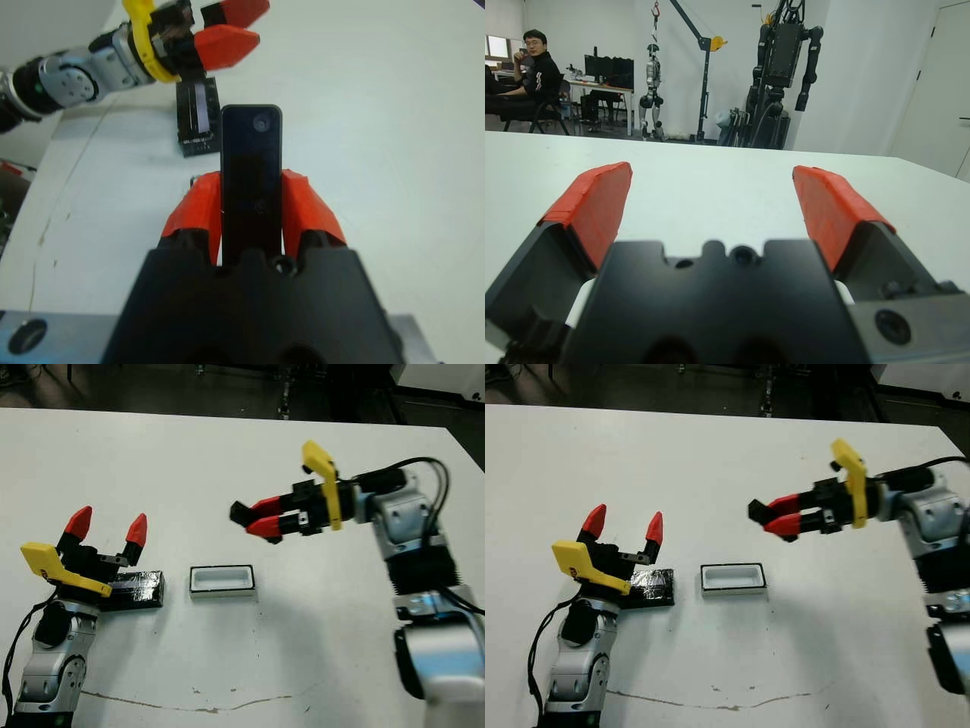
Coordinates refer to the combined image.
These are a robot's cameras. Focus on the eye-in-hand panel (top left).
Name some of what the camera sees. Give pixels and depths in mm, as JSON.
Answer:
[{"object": "table", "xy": [379, 114], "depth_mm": 296}]

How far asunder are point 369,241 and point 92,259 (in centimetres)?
26.3

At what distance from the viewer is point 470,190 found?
23.8 cm

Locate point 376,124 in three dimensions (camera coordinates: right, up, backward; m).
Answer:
(0.161, 0.091, -0.287)

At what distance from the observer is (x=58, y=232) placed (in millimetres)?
227

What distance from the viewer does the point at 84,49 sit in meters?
0.24

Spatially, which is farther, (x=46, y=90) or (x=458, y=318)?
(x=46, y=90)

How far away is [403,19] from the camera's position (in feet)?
1.38

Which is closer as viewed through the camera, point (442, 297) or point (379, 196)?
point (442, 297)

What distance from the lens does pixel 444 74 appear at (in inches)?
13.24

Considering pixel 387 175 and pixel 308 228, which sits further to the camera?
pixel 387 175

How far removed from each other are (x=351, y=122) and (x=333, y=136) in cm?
3.6

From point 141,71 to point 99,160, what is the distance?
0.12 m

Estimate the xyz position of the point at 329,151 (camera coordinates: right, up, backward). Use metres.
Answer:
(0.094, 0.054, -0.268)

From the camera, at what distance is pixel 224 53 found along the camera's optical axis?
200 millimetres

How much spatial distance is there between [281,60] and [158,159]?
25.1cm

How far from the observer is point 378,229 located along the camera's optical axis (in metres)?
0.22

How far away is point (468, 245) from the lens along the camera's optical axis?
0.682 ft
